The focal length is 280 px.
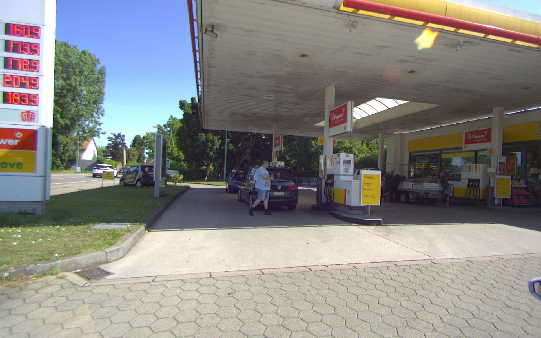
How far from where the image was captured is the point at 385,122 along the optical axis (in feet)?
60.8

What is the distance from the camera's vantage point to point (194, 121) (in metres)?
35.8

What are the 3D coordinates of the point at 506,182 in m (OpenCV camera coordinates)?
(10.94, 0.54, 12.95)

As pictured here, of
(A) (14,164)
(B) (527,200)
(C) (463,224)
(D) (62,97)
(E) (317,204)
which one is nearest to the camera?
(A) (14,164)

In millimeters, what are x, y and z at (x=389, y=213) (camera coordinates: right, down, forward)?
(4175, 1447, 9902)

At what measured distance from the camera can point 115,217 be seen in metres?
6.85

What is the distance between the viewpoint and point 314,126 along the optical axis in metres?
21.4

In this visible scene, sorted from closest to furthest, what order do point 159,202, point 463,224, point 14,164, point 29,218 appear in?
point 29,218, point 14,164, point 463,224, point 159,202

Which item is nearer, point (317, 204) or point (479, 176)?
point (317, 204)

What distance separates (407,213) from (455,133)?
31.9 ft

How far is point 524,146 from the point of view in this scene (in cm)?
1590

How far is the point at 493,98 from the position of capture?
12.3 meters

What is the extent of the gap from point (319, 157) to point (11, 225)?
9.30m

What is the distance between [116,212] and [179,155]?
152 ft

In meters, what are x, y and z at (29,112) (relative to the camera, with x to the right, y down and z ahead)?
(-6.03, -1.39, 6.88)

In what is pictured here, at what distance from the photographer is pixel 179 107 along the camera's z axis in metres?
37.6

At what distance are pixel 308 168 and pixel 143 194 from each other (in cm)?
2974

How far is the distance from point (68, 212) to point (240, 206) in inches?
206

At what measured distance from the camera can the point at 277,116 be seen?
59.0 feet

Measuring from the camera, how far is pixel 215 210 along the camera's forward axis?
955 centimetres

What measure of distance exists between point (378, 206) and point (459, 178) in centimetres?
637

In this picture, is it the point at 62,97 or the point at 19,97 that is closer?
the point at 19,97
